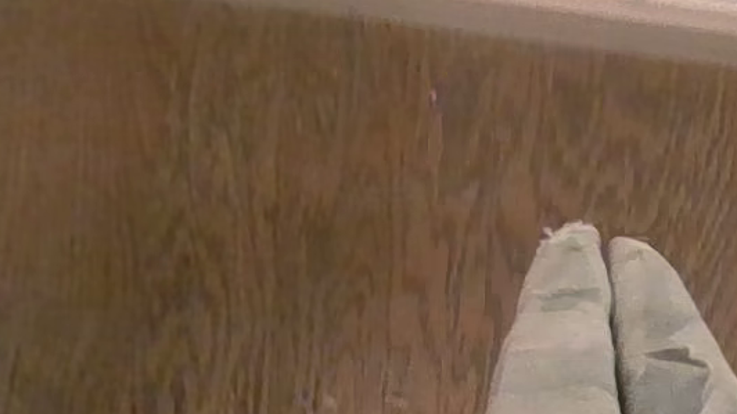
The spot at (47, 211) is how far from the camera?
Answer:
Estimated at 0.631 m.
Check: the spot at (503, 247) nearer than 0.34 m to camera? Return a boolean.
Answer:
false
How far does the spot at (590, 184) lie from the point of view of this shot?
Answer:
It's 0.582 m away.
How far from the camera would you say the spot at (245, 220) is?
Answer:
The depth is 0.611 m.
